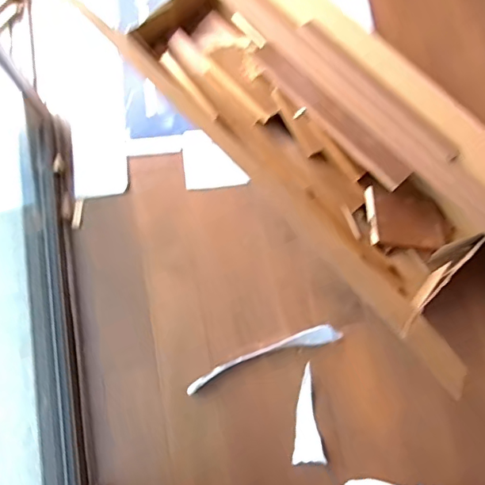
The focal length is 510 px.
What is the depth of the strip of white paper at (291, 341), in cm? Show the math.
Endpoints: (186, 388), (339, 332)
Actual size: about 37.2 cm
Size in pixels = sqrt((339 - 186)^2 + (388 - 332)^2) = 163 px
Depth = focal length * actual size / size in pixels = 510 * 37.2 / 163 = 116.4 cm
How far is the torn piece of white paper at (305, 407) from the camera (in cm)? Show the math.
Endpoints: (309, 361), (309, 463)
Actual size: about 22.4 cm
Size in pixels = 463 - 361 = 102 px
Depth = focal length * actual size / size in pixels = 510 * 22.4 / 102 = 112.0 cm
